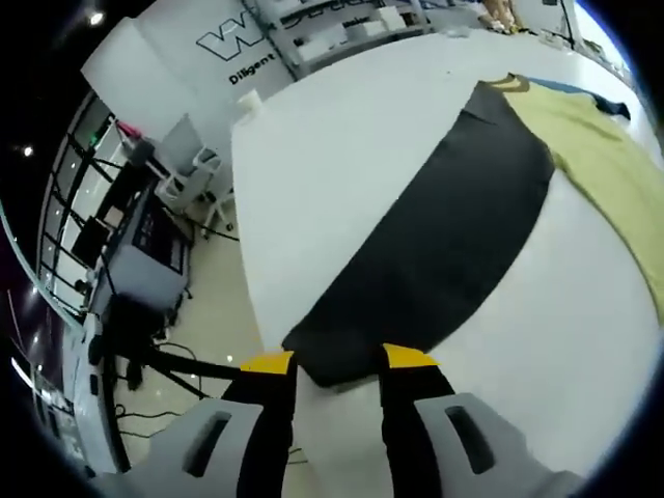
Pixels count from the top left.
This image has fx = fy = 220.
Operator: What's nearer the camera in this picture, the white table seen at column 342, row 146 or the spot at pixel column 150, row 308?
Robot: Of the white table seen at column 342, row 146 and the spot at pixel column 150, row 308, nearest the camera position is the white table seen at column 342, row 146.
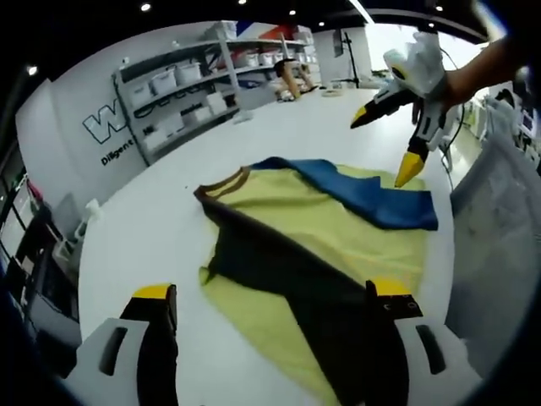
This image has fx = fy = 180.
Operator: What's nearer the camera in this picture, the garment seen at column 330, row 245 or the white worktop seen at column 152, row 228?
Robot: Of the garment seen at column 330, row 245 and the white worktop seen at column 152, row 228, nearest the camera position is the garment.
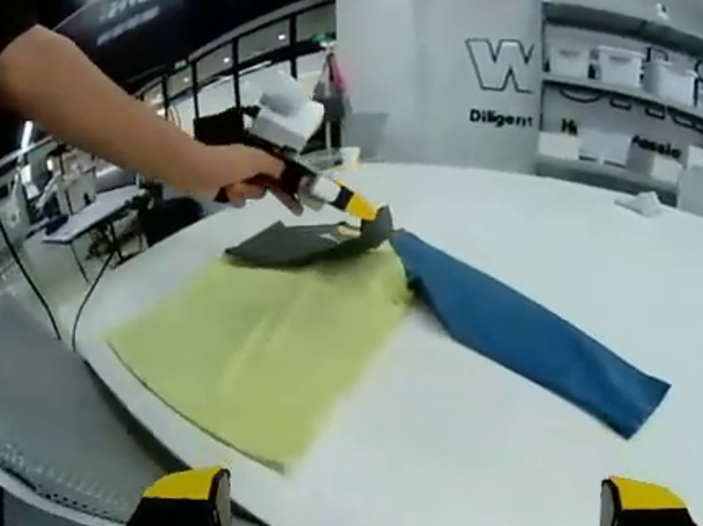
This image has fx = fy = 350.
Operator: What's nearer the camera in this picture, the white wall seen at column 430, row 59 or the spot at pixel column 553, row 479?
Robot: Of the white wall seen at column 430, row 59 and the spot at pixel column 553, row 479, nearest the camera position is the spot at pixel column 553, row 479.
